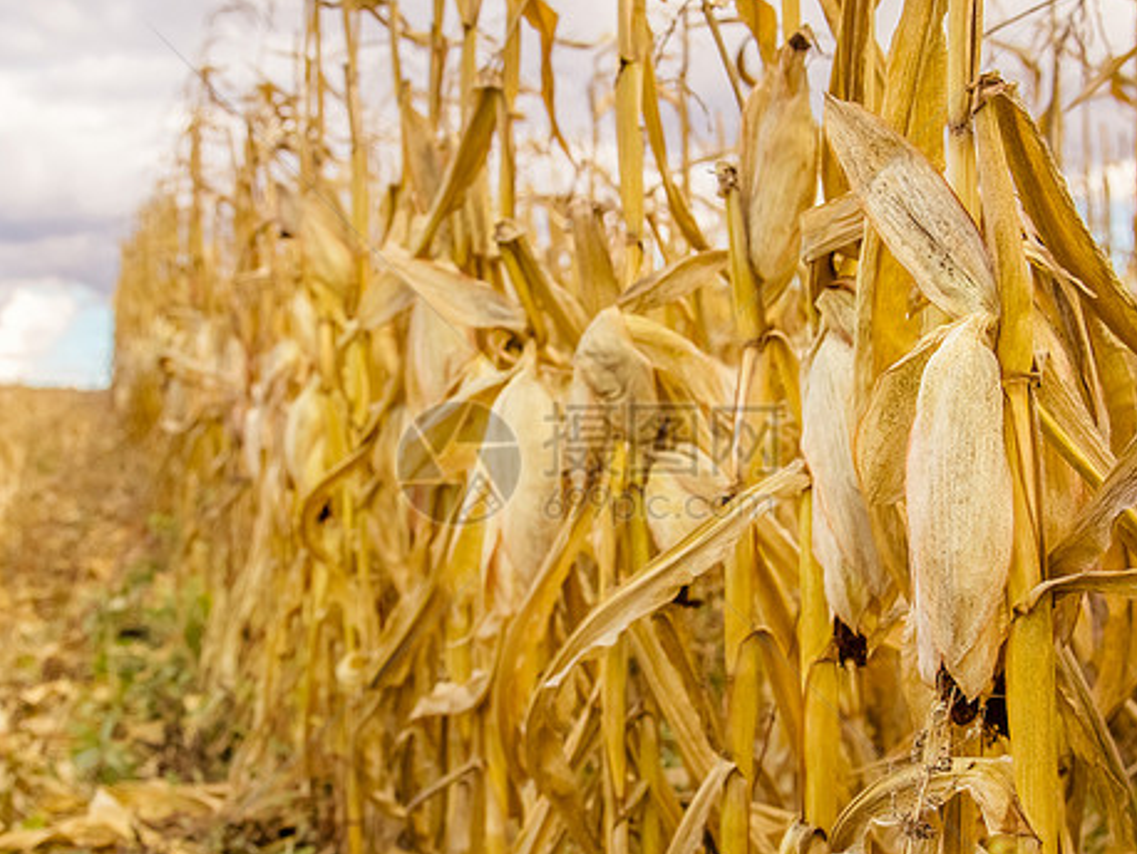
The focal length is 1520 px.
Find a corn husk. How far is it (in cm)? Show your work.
Location: (957, 512)
Edge pixels: (961, 323), (961, 691)
Size in the image = 691 - 323 = 368 px
True size ≈ 21.0 cm
Depth = focal length × true size / size in the image = 1520 × 21.0 / 368 = 86.7 cm
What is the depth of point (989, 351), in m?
0.87
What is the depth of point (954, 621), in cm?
87.9
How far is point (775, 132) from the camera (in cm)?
117.3
